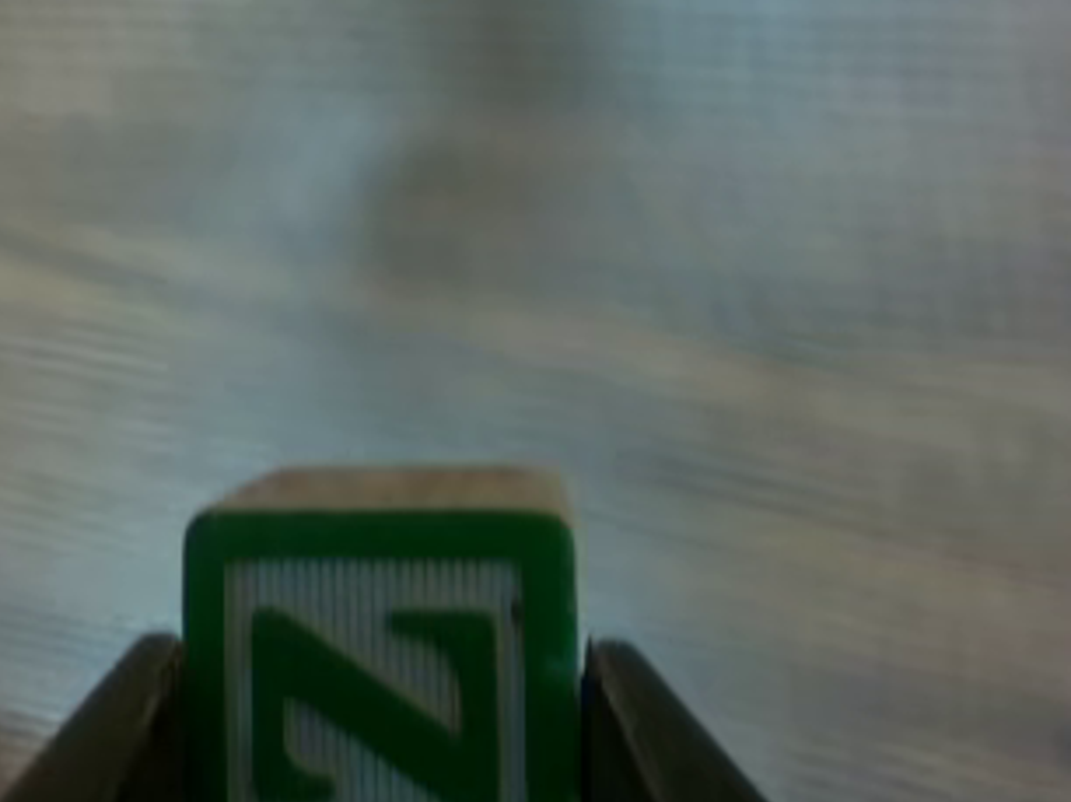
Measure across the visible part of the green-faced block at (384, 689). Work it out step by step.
Physical size ≈ 2.9 cm
Edges: (187, 689), (575, 689)
Size in the image = 575 − 187 = 388 px
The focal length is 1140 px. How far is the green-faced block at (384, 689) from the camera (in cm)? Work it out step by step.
Distance from the camera = focal length × physical size ÷ size in the image = 1140 × 2.9 ÷ 388 = 8.5 cm
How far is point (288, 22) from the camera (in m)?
0.178
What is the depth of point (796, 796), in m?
0.198
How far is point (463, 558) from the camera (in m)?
0.084
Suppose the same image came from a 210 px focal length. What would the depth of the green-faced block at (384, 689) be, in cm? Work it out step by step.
Distance from the camera = focal length × physical size ÷ size in the image = 210 × 2.9 ÷ 388 = 1.6 cm
